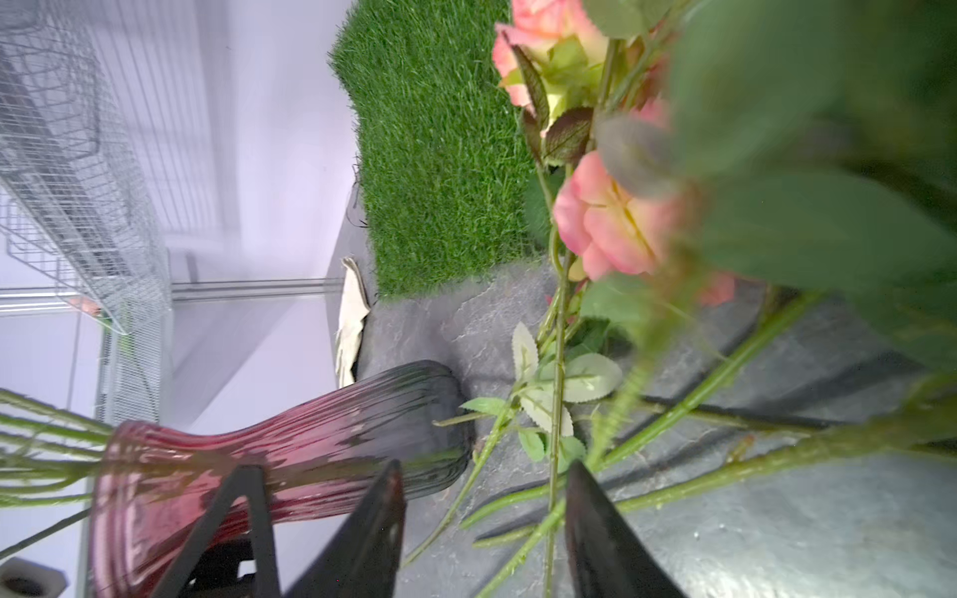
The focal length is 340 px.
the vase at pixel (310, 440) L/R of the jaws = left
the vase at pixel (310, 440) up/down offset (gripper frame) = down by 0.110 m
